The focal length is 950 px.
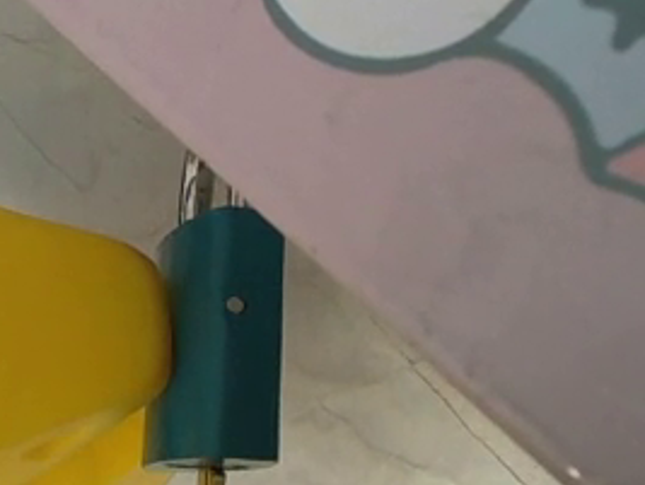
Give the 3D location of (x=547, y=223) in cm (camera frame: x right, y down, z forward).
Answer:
(1.4, -0.1, 6.3)

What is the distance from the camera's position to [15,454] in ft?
0.270

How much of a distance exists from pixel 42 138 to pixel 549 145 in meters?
0.187

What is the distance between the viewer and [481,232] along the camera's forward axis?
0.216 feet

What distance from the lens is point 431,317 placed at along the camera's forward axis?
0.223 ft

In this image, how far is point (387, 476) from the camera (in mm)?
166

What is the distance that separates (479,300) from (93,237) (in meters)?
0.042

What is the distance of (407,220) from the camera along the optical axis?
0.228ft

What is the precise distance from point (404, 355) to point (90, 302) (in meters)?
0.083

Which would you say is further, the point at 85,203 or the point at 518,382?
the point at 85,203

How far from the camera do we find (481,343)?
0.215 ft

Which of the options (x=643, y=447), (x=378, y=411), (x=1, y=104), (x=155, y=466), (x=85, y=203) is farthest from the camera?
(x=1, y=104)

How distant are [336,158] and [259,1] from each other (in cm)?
1.6

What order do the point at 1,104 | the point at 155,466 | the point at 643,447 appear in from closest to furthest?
the point at 643,447 → the point at 155,466 → the point at 1,104

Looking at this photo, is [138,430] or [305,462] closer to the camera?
[138,430]

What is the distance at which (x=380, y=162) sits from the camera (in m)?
0.071

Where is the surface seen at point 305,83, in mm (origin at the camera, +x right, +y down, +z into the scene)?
(-1, -13, 76)

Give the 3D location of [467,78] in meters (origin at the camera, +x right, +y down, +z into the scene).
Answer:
(0.010, -0.011, 0.067)

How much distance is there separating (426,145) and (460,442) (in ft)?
0.320

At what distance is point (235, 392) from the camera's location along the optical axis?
87 mm

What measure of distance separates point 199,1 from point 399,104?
0.96 inches

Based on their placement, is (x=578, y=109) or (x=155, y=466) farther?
(x=155, y=466)

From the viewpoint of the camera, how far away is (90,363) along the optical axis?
0.087 metres
